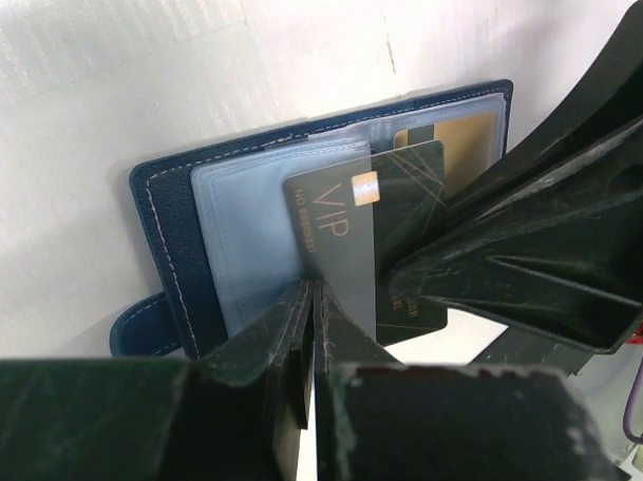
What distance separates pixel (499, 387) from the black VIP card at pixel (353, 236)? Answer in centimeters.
11.3

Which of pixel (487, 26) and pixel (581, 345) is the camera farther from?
pixel (487, 26)

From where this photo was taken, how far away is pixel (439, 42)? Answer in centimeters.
15.4

